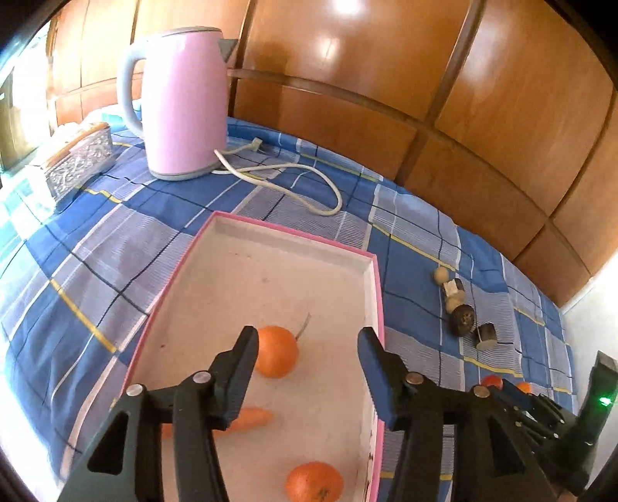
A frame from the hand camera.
Please determine how far apart the spot at pixel (x=341, y=200) and the spot at pixel (x=129, y=244) are.
A) 0.146m
B) 0.210m
C) 0.432m
D) 0.301m
D
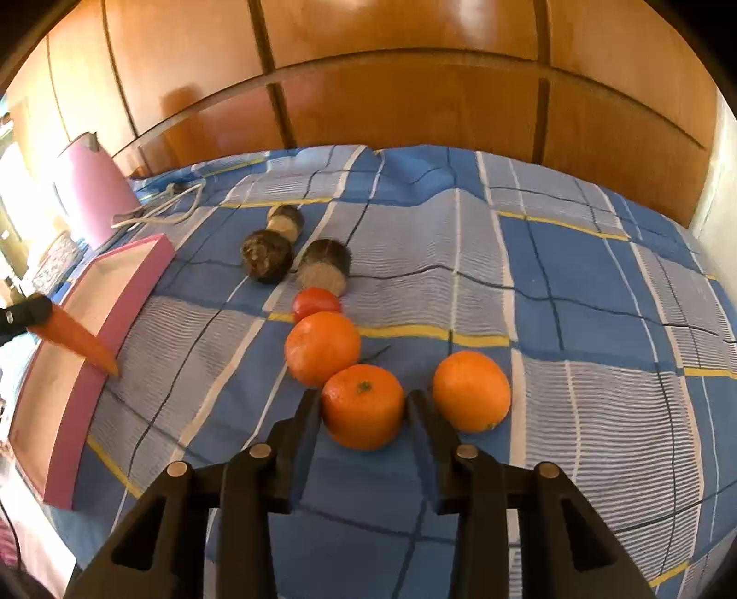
Please determine how far apart the spot at pixel (x=452, y=349) and the spot at pixel (x=155, y=509) are.
A) 0.106m
B) 0.322m
C) 0.222m
D) 0.154m
D
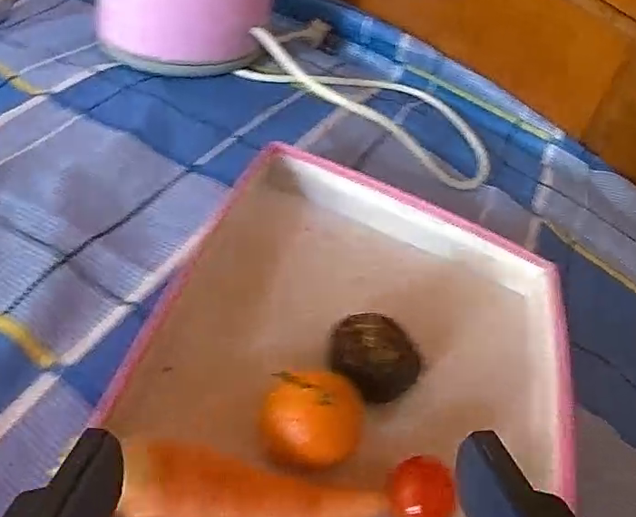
Please determine how far apart the spot at pixel (x=593, y=193) and the spot at pixel (x=458, y=346) are.
A) 0.280m
B) 0.138m
A
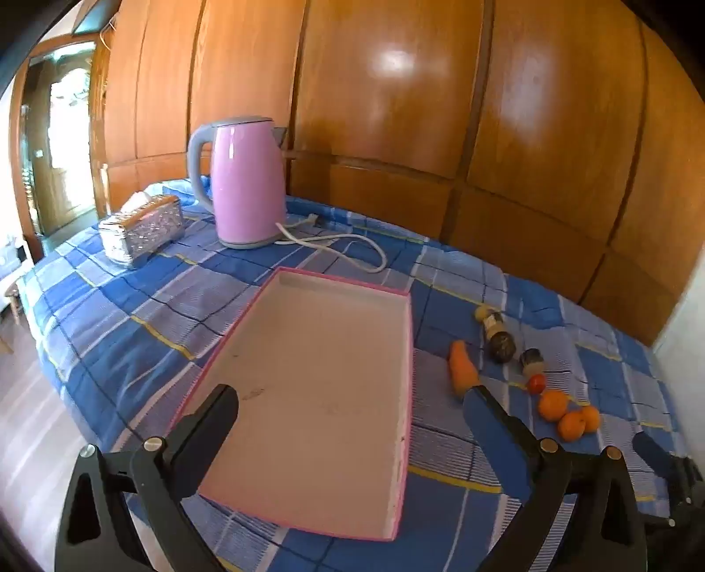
Please determine how far apart the spot at pixel (x=551, y=290) and the spot at pixel (x=383, y=432) are.
A) 0.541m
B) 1.081m
C) 0.271m
A
